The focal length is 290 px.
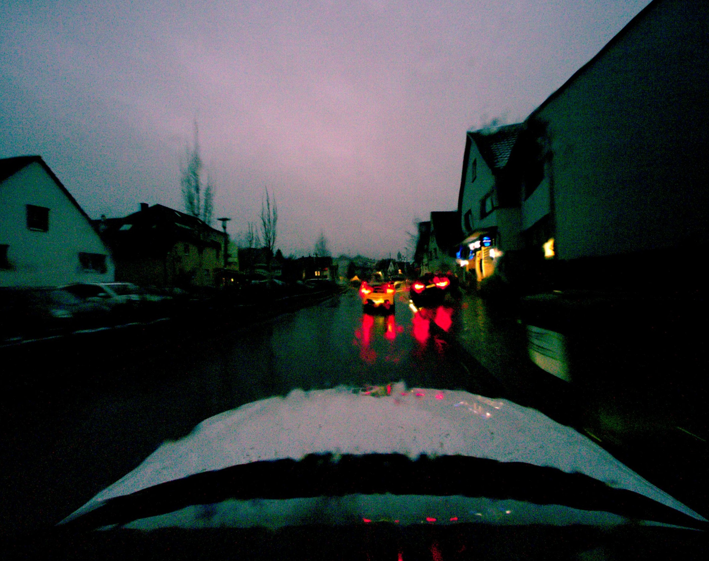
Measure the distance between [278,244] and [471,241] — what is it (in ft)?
40.9

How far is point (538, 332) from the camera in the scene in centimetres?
283

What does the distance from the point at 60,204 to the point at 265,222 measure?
13748 millimetres

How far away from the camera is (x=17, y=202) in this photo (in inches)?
684

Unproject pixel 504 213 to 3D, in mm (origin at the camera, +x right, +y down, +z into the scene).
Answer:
(7588, -3291, 14148)

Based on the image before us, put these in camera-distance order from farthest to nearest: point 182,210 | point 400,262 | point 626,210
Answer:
1. point 400,262
2. point 182,210
3. point 626,210

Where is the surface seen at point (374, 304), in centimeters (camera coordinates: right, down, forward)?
(107, 119, 1459)

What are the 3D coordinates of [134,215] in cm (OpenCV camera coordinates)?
(-2664, -784, 3688)

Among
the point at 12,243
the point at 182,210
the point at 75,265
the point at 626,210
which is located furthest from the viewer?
the point at 75,265

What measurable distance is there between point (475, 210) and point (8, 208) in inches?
1053

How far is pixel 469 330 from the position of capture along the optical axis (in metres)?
7.94

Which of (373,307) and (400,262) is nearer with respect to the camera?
(373,307)

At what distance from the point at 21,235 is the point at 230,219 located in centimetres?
1294

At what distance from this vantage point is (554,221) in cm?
917

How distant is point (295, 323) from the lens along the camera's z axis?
1042 centimetres

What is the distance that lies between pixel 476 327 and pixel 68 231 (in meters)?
25.1

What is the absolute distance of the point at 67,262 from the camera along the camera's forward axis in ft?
64.4

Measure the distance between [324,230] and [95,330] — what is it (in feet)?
84.5

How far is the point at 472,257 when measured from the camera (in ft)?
71.1

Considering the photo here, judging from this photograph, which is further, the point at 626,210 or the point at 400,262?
the point at 400,262

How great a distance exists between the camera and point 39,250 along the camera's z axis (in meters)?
18.3

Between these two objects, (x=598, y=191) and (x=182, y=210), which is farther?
(x=182, y=210)

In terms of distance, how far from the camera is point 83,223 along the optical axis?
2062cm
